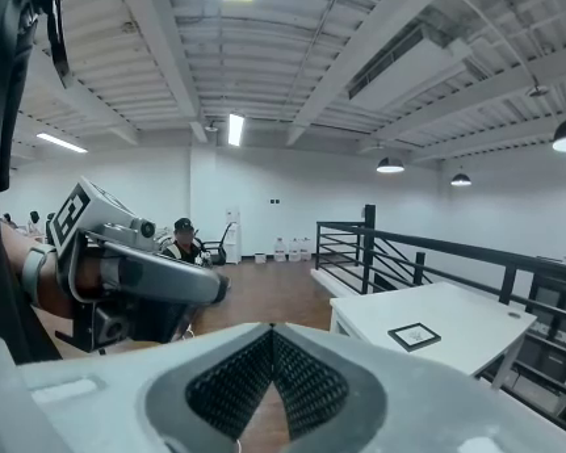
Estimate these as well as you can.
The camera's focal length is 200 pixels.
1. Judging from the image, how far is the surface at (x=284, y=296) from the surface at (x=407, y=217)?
roughly 3.90 metres
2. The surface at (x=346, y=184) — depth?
roughly 4.40 metres
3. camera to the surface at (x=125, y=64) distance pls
roughly 1.52 metres
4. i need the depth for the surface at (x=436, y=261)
roughly 3.96 metres
